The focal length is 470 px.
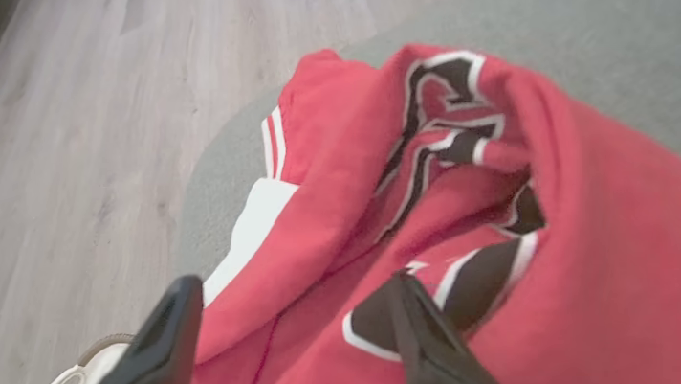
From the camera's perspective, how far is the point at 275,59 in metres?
1.017

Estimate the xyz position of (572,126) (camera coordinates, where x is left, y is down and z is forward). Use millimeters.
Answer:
(-48, -13, 105)

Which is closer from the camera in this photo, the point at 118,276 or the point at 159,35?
the point at 118,276

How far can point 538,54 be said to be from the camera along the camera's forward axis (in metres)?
0.256

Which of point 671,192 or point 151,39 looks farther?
point 151,39

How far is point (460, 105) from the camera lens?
0.409 ft

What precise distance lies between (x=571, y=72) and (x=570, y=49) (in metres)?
0.017

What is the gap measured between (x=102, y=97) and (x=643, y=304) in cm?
137.8

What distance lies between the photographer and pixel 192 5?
1.319 metres

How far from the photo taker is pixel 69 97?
133.7 centimetres

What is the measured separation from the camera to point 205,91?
106.1 centimetres

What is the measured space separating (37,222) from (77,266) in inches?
9.80

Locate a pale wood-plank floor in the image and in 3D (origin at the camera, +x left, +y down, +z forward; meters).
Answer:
[64, 124], at (0.762, -0.189, 1.255)

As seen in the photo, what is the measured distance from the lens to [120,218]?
0.929 meters

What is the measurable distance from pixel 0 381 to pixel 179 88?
0.737m

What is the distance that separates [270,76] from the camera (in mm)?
991

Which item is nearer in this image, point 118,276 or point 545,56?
point 545,56

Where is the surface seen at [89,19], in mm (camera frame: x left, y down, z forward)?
(861, -593, 1601)
